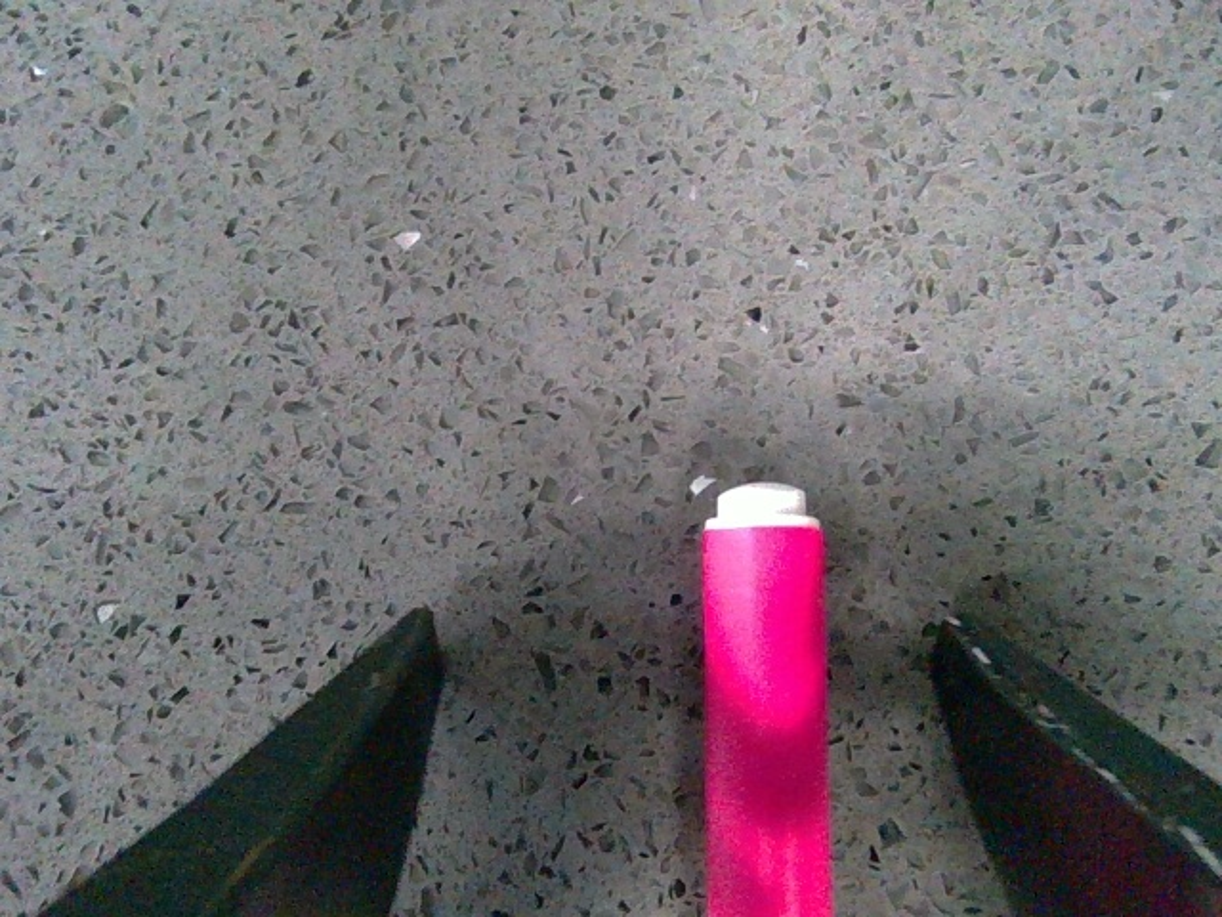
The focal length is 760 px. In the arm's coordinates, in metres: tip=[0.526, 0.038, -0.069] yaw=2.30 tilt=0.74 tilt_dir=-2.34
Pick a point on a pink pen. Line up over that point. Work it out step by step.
Pink pen: at (766, 625)
Where the gripper would land: (671, 638)
Offset right in the image ≈ 0.011 m
Offset up in the image ≈ 0.001 m
Image right, in the arm's axes = (cos(yaw), sin(yaw)) = (cos(2.30), sin(2.30)) = (-0.666, 0.746)
Image up, in the arm's axes = (-sin(yaw), cos(yaw)) = (-0.746, -0.666)
Move = offset right × image right + offset up × image up = 0.011 × (-0.666, 0.746) + 0.001 × (-0.746, -0.666) = (-0.008, 0.008) m
Goal = tip + move = (0.526, 0.038) + (-0.008, 0.008) = (0.518, 0.046) m
Distance to move = √((-0.008)² + 0.008²) = 0.011 m
Lined up before moving (within 0.02 m)? 0.011 < 0.02, so yes
